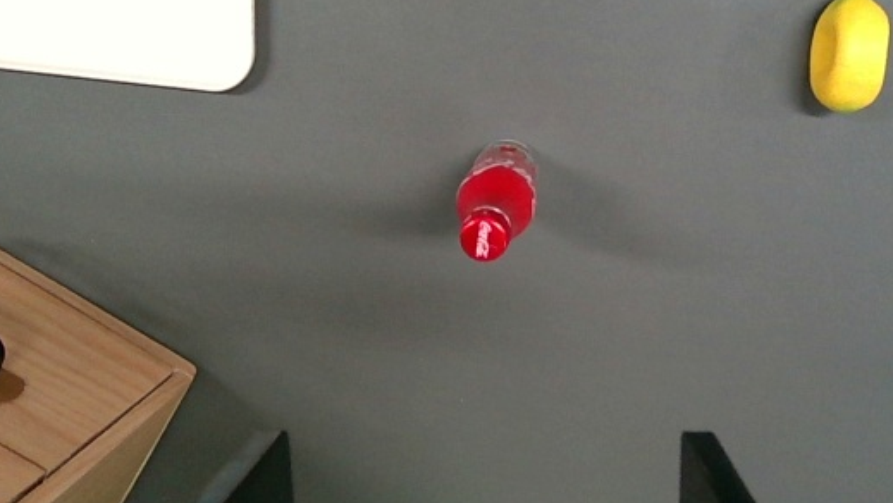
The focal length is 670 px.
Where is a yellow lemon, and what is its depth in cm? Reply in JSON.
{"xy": [849, 49], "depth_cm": 45.7}
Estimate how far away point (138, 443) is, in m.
0.556
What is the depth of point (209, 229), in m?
0.578
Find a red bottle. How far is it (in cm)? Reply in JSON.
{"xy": [498, 195], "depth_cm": 40.7}
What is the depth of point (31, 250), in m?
0.592
